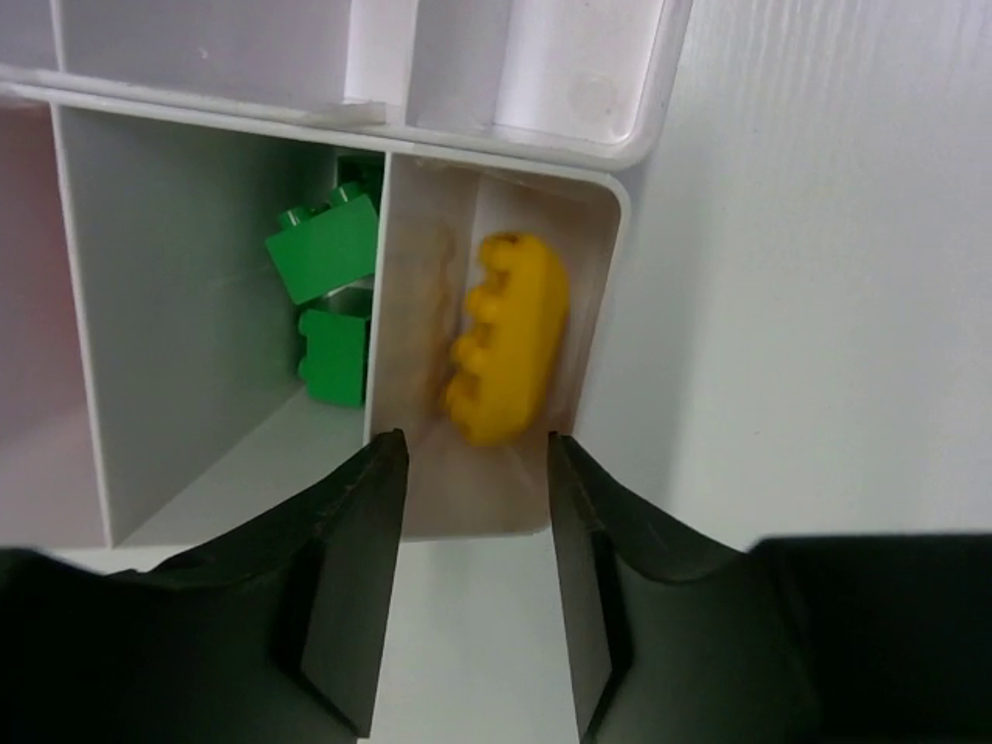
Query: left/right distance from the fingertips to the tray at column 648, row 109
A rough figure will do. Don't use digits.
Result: right by fifty-two millimetres
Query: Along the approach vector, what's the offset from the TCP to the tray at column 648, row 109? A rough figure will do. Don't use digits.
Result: ninety-seven millimetres
